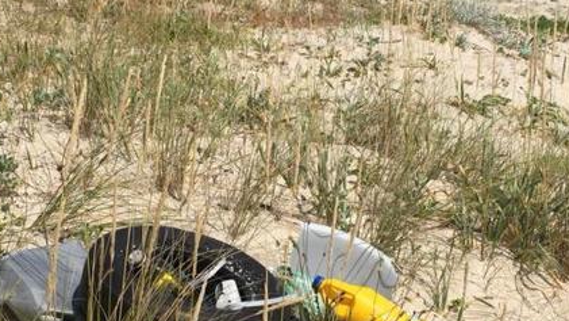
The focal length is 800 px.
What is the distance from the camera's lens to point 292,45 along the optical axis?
19.2ft

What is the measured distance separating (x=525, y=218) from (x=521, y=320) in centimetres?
57

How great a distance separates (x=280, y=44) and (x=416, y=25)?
1.90 m

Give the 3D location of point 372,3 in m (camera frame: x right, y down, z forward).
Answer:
(0.97, -1.72, 8.78)

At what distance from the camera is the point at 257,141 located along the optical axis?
12.8ft

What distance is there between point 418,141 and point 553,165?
0.63m

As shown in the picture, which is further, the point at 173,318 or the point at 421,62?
the point at 421,62

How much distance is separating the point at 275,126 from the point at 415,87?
1.98 metres

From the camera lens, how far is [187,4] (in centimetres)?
657

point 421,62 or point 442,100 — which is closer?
point 442,100

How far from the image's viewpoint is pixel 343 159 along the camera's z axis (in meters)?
3.46

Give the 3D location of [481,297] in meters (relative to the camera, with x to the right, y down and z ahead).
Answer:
(0.78, 0.54, 3.13)

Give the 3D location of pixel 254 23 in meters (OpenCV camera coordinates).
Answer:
(-0.26, -1.19, 6.96)

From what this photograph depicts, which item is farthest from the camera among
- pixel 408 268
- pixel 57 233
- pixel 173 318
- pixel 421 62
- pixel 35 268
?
pixel 421 62

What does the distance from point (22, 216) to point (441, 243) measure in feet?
5.63

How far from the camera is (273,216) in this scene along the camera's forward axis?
3.41 metres

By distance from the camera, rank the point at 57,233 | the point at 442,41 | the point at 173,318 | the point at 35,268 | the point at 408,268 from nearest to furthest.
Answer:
the point at 57,233 → the point at 173,318 → the point at 35,268 → the point at 408,268 → the point at 442,41

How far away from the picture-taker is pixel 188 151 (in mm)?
3461

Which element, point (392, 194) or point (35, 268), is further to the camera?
point (392, 194)

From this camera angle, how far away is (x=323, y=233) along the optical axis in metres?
2.81

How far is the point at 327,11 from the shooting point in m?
8.23

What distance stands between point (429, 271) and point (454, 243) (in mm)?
273

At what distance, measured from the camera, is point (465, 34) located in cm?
789
